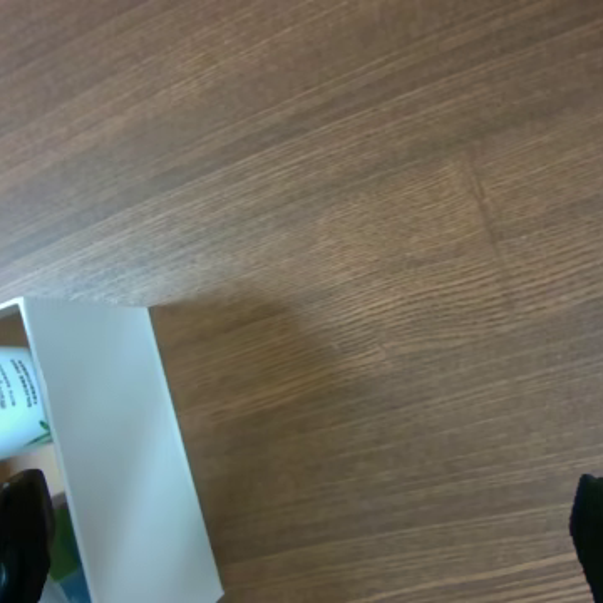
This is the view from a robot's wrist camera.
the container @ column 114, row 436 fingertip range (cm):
22.2
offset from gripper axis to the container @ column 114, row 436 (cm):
left: 11.2, down: 11.2
